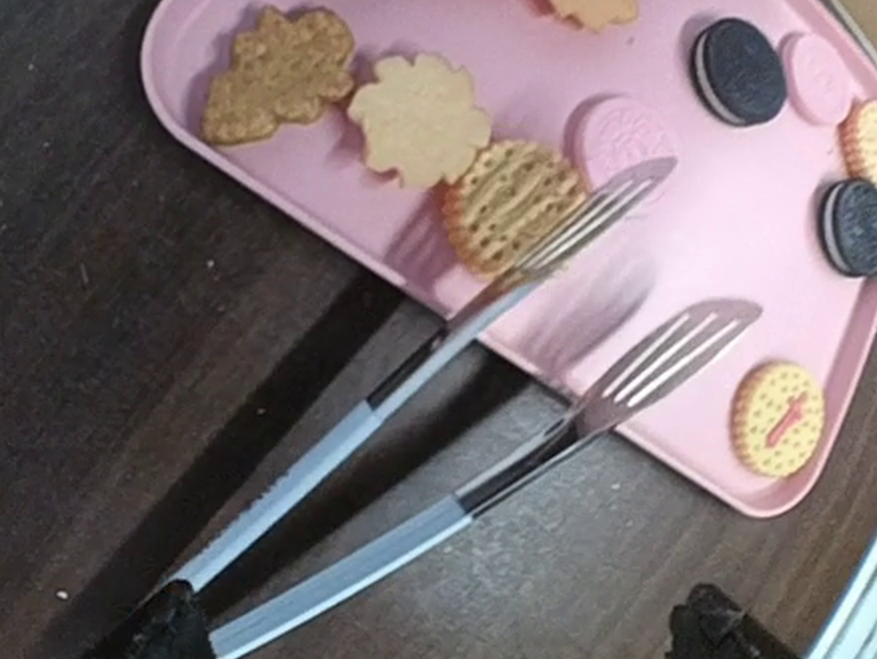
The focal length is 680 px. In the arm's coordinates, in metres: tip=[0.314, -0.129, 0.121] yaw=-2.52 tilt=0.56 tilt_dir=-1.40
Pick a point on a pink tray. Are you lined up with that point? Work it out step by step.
Pink tray: at (729, 231)
Going straight down, the gripper lands at: (341, 472)
Gap right in the image ≈ 0.151 m
Gap up in the image ≈ 0.084 m
Image right, in the arm's axes = (cos(yaw), sin(yaw)) = (cos(-2.52), sin(-2.52)) = (-0.813, -0.582)
Image up, in the arm's axes = (-sin(yaw), cos(yaw)) = (0.582, -0.813)
Move = gap right × image right + gap up × image up = 0.151 × (-0.813, -0.582) + 0.084 × (0.582, -0.813) = (-0.074, -0.156) m
Target = tip + move = (0.314, -0.129) + (-0.074, -0.156) = (0.240, -0.285) m
Length of the move = √((-0.074)² + (-0.156)²) = 0.173 m
Lined up (within 0.02 m)? 0.173 ≥ 0.02, so no
